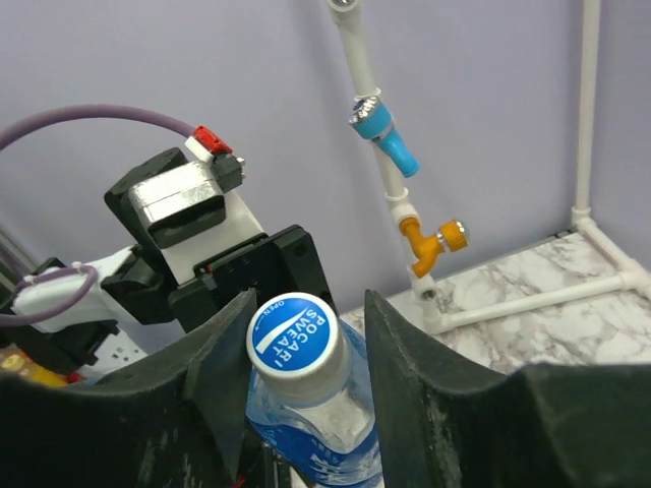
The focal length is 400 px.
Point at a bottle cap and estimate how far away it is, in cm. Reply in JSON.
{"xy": [297, 346], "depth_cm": 12.2}
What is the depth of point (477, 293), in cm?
80.5
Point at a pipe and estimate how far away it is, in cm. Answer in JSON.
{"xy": [588, 35], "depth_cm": 62.3}
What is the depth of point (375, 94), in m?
0.479
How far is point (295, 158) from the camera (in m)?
0.692
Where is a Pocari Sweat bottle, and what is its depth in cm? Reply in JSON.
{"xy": [310, 401], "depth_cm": 12.9}
